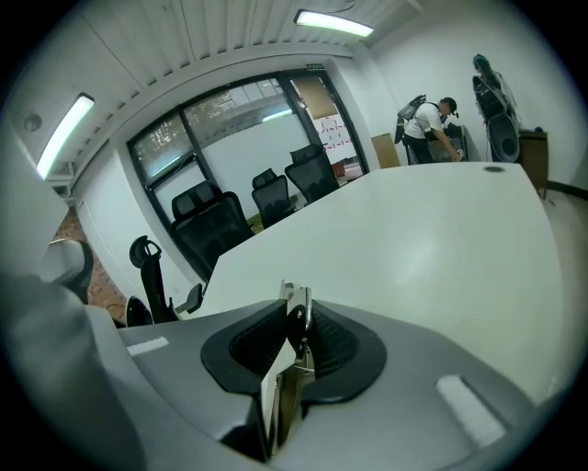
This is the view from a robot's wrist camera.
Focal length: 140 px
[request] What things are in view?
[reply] Table, office chairs, person, ceiling lights, windows, gripper
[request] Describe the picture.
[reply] A wide-angle view from a gripper shows an office meeting room with furniture and a person bending over in the background.
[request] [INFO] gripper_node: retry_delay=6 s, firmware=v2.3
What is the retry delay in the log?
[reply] The retry delay is 6 s.
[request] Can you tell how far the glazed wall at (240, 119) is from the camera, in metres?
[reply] about 1.56 m
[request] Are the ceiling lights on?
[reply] Yes, the ceiling lights are on.
